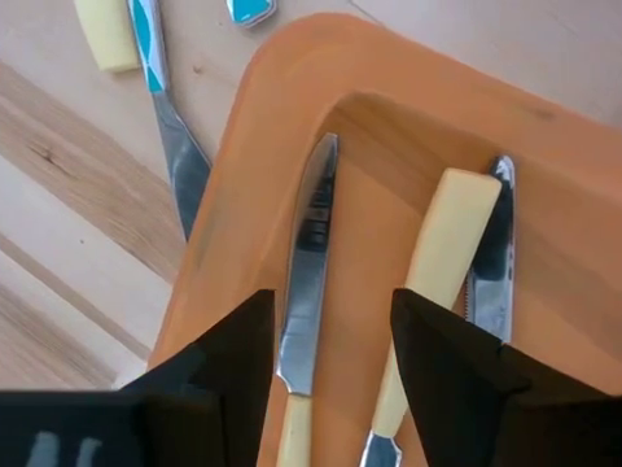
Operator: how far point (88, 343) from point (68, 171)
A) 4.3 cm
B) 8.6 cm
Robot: B) 8.6 cm
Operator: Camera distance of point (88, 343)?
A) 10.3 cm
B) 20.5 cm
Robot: B) 20.5 cm
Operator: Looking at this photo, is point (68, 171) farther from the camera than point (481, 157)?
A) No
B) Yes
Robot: B) Yes
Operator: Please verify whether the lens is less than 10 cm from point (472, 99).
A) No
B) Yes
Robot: A) No
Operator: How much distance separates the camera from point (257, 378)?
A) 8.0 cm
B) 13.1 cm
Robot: A) 8.0 cm
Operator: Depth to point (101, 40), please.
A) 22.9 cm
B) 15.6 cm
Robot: B) 15.6 cm
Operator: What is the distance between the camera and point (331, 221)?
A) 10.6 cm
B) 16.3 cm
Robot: B) 16.3 cm
